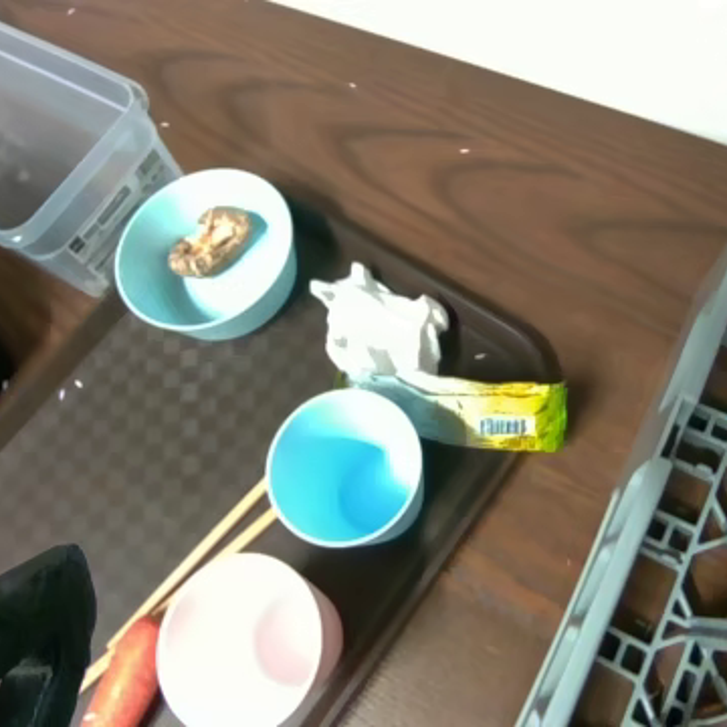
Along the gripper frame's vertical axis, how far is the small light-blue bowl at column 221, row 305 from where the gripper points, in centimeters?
8.4 down
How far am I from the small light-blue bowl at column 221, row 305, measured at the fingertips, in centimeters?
39.8
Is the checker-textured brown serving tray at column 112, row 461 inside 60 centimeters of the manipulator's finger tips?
yes
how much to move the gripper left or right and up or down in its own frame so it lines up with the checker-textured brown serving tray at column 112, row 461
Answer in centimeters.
21.1 left, 16.5 down
